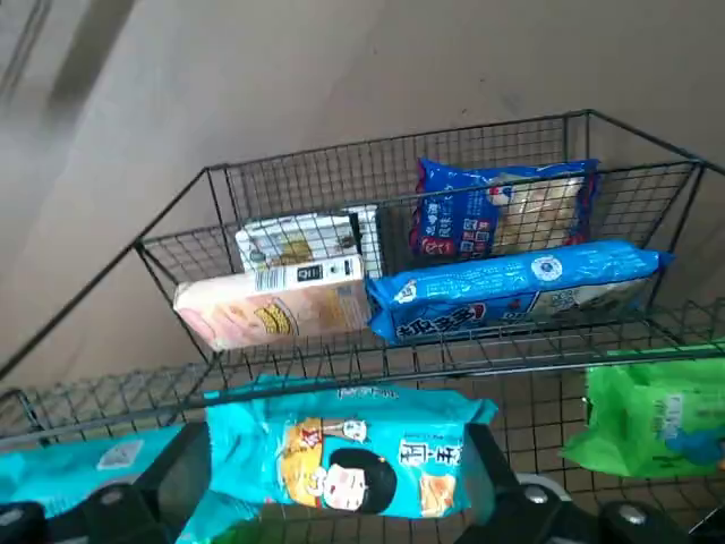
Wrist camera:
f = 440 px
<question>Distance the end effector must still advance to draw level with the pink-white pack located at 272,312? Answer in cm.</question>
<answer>Approx. 21.1 cm.</answer>
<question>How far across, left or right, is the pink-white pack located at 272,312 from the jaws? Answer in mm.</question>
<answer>69 mm to the left.</answer>
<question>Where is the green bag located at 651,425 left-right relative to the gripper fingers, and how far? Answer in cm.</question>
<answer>11.3 cm to the right.</answer>
